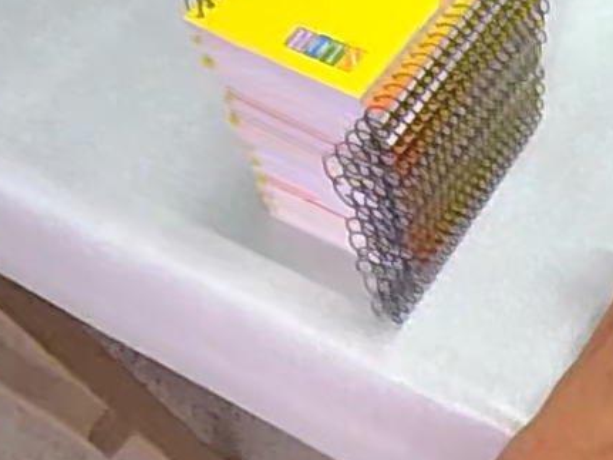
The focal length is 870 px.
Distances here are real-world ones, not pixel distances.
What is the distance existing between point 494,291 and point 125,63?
24.3cm

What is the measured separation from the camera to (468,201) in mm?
420

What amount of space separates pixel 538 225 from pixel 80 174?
22.8cm

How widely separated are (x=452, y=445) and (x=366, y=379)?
1.96 inches

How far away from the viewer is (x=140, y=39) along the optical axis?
519 mm

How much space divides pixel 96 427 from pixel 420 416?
72.6cm

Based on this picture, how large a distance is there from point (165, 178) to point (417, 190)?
0.141 meters

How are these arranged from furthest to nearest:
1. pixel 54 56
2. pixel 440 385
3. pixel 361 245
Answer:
pixel 54 56 > pixel 440 385 > pixel 361 245

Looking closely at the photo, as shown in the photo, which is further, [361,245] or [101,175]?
[101,175]

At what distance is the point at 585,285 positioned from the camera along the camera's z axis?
1.291 feet

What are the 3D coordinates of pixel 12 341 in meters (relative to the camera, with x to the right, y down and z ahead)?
(-0.307, 0.121, 1.035)

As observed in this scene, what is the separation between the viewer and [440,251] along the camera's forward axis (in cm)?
41.7

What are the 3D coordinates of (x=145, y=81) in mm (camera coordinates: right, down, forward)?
(-82, -79, 498)

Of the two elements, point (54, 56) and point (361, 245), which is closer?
point (361, 245)

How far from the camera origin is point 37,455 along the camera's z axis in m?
1.207

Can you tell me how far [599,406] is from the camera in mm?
313

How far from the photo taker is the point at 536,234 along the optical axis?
41.7 cm

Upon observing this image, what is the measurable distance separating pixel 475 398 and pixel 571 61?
211 mm

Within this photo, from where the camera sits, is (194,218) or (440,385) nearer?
(440,385)

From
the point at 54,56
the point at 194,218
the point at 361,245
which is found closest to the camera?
the point at 361,245

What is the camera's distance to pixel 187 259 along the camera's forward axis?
17.63 inches

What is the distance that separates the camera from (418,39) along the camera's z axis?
12.92 inches

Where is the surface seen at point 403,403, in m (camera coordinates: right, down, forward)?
(0.045, 0.079, 0.396)
